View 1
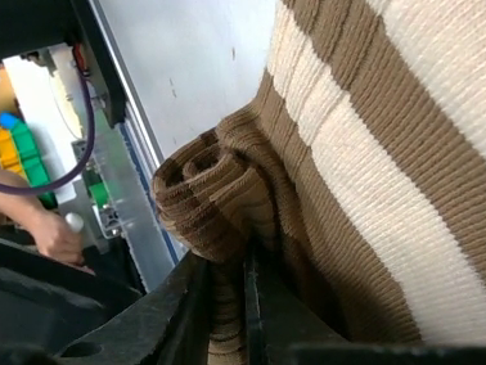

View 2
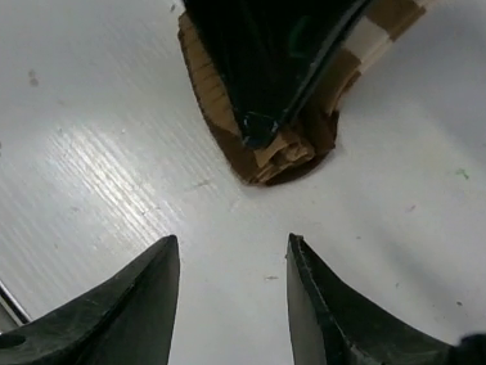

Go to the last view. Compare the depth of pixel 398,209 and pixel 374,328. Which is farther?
pixel 398,209

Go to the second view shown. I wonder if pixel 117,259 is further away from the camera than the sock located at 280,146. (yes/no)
yes

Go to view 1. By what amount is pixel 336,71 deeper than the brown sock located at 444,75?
22 millimetres

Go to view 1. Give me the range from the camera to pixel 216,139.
139 millimetres

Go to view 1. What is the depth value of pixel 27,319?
144 millimetres

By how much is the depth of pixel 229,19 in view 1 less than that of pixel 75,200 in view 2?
122 millimetres

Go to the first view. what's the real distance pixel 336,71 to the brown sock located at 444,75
25 millimetres

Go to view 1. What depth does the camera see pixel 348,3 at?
76 millimetres

